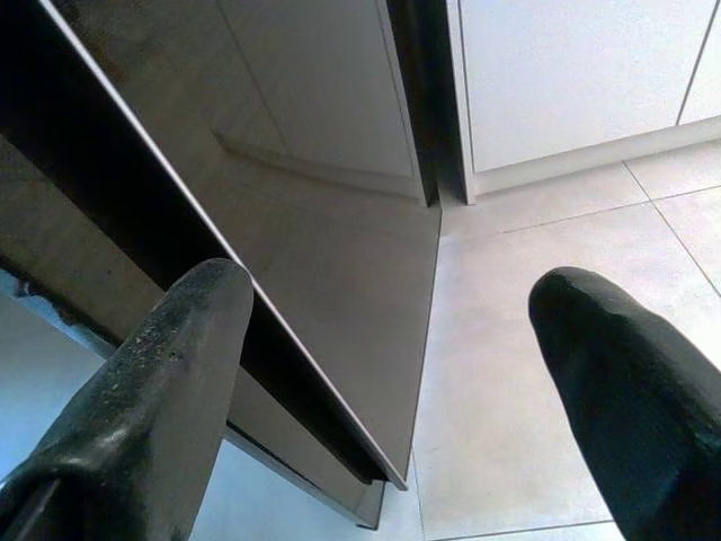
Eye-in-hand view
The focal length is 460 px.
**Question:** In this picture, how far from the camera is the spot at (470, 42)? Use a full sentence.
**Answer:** Relative to the camera, the spot at (470, 42) sits at a depth of 76.4 cm.

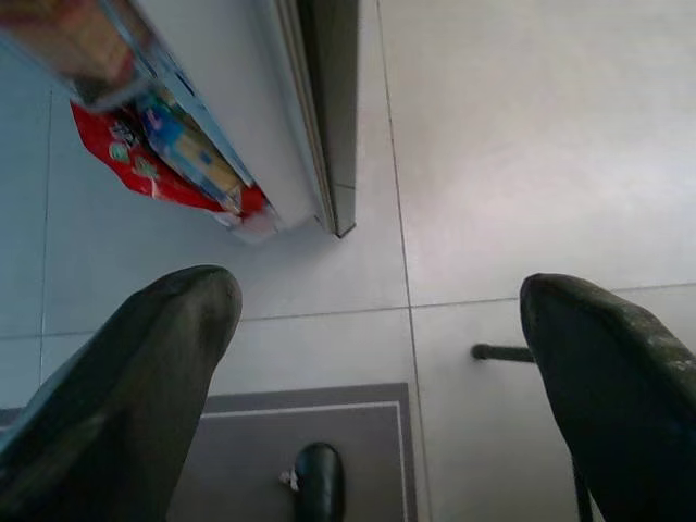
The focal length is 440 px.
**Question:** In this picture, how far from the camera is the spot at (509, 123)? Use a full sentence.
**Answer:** Relative to the camera, the spot at (509, 123) sits at a depth of 72.5 cm.

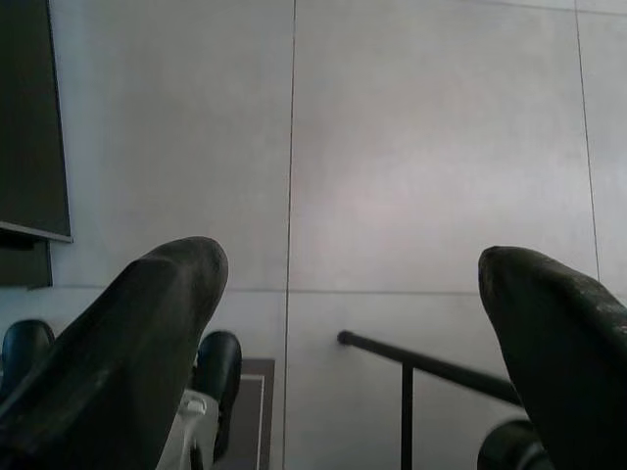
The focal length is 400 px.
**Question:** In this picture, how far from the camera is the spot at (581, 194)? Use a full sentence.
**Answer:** Relative to the camera, the spot at (581, 194) sits at a depth of 74.3 cm.

